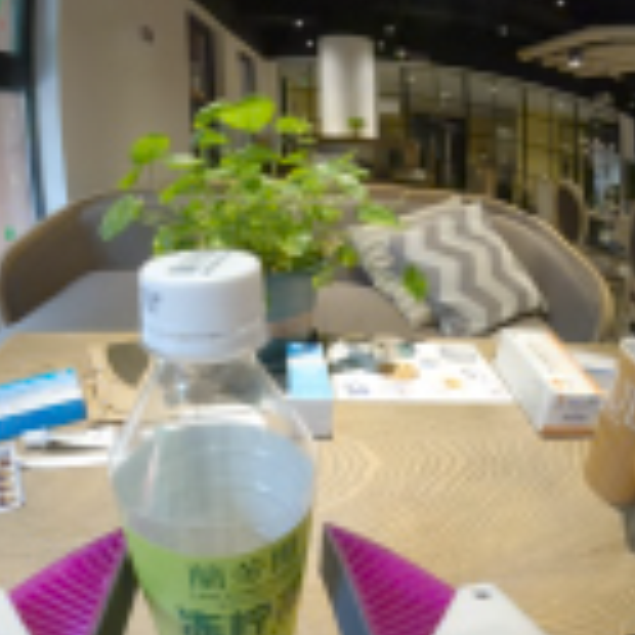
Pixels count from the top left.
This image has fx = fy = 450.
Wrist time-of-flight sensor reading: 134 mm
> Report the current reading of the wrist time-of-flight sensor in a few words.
134 mm
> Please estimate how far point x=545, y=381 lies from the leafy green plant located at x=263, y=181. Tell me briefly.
The straight-line distance between point x=545, y=381 and the leafy green plant located at x=263, y=181 is 35.1 centimetres.
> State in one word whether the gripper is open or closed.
Open
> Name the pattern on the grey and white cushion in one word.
Zigzag
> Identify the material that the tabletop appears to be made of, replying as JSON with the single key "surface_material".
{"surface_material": "wood"}
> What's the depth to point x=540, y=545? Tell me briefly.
Point x=540, y=545 appears at a camera distance of 27.4 centimetres.
